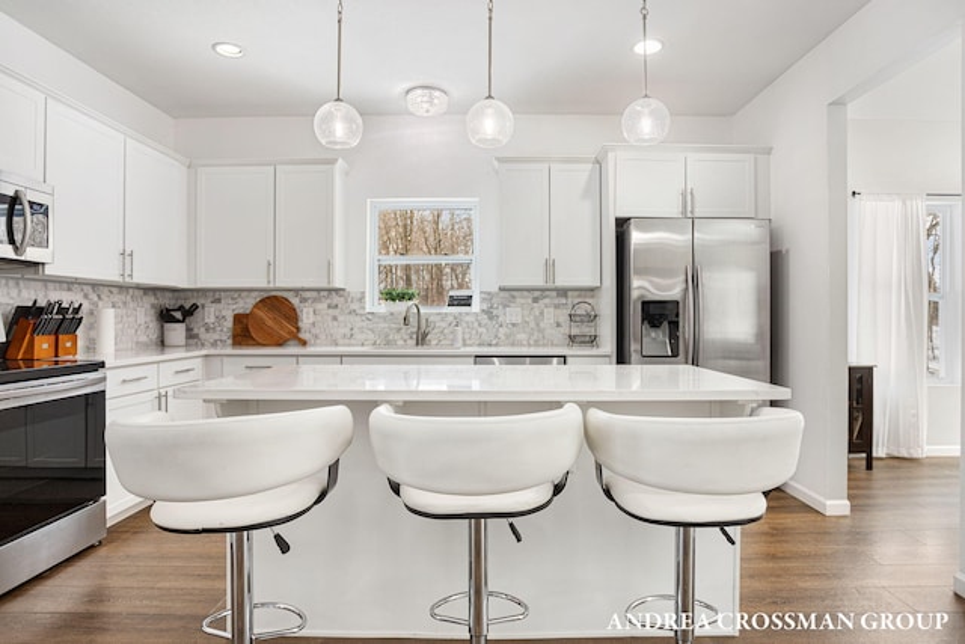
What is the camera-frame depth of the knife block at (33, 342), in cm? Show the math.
Opposite edges: (7, 342), (56, 342)
Physical span across the view ≈ 24.6 cm
Apparent span = 56 − 7 = 49 px
Focal length ≈ 590 px
Distance from the camera = focal length × physical span / apparent span = 590 × 24.6 / 49 = 296.2 cm
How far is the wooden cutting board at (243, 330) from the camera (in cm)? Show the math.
Opposite edges: (245, 313), (245, 346)
Physical span across the view ≈ 26.4 cm
Apparent span = 346 − 313 = 33 px
Distance from the camera = focal length × physical span / apparent span = 590 × 26.4 / 33 = 472.0 cm
